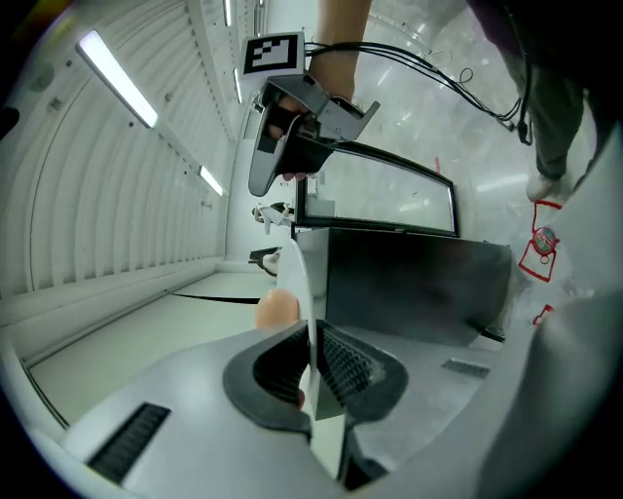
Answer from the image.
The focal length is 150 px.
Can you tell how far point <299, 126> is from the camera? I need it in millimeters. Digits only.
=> 148
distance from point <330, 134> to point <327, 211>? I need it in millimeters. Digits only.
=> 458
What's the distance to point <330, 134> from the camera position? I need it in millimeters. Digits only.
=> 151
